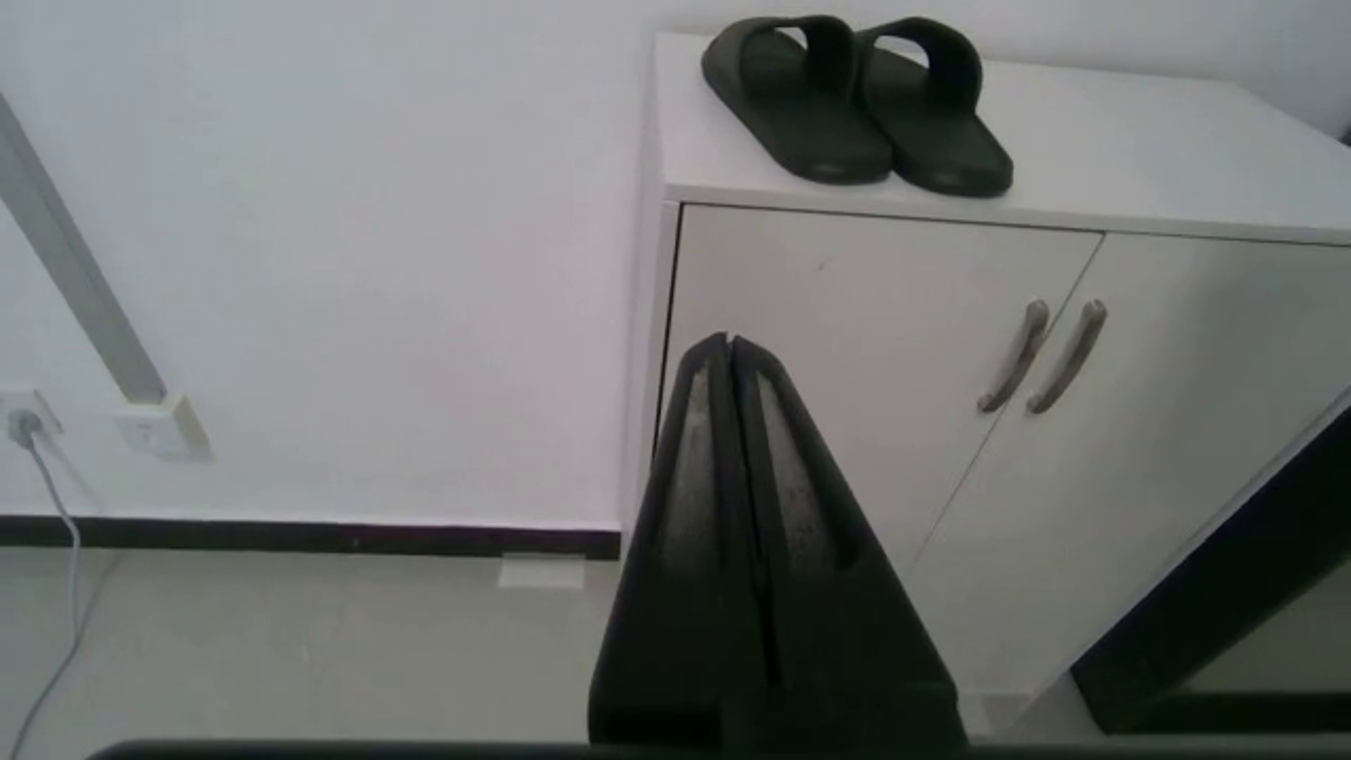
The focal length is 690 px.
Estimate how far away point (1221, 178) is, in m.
0.393
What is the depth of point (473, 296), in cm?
62.2
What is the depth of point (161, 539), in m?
0.812
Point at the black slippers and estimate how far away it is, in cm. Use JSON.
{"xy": [858, 96], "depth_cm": 37.4}
